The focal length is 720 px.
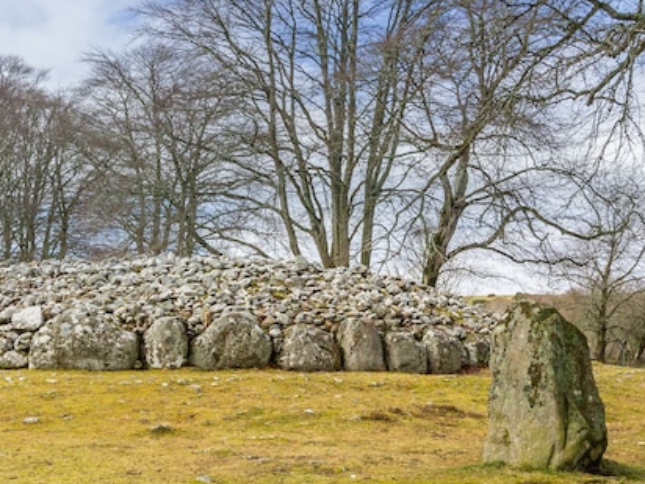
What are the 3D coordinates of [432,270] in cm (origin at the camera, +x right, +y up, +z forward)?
(265, -69, 1719)

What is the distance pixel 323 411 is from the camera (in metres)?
9.26

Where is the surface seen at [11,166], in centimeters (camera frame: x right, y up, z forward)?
(-1208, 286, 2872)

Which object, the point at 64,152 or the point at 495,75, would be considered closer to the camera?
the point at 495,75

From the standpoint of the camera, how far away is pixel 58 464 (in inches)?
244

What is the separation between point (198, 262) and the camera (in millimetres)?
16853

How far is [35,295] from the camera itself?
46.2 ft

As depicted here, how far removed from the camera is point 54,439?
754cm

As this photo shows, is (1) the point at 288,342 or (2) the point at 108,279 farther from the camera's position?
(2) the point at 108,279

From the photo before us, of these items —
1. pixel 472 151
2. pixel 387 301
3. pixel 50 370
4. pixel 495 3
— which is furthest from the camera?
pixel 387 301

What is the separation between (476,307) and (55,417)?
413 inches

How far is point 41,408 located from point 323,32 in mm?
14873

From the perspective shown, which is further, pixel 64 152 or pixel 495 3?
pixel 64 152

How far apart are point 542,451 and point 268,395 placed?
5038 mm

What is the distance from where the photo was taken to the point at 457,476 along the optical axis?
549 centimetres

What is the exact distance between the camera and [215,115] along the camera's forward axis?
70.0ft

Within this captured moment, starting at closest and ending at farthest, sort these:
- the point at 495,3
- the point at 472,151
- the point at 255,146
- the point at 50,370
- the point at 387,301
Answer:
the point at 495,3
the point at 472,151
the point at 50,370
the point at 387,301
the point at 255,146

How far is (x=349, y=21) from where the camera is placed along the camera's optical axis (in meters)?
21.0

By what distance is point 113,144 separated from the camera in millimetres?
24459

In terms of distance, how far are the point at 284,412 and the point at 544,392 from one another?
13.7 ft

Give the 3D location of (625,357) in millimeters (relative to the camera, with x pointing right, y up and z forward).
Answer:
(15292, -5857, 35557)

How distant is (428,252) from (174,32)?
11788 mm

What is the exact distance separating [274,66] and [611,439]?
53.3 feet
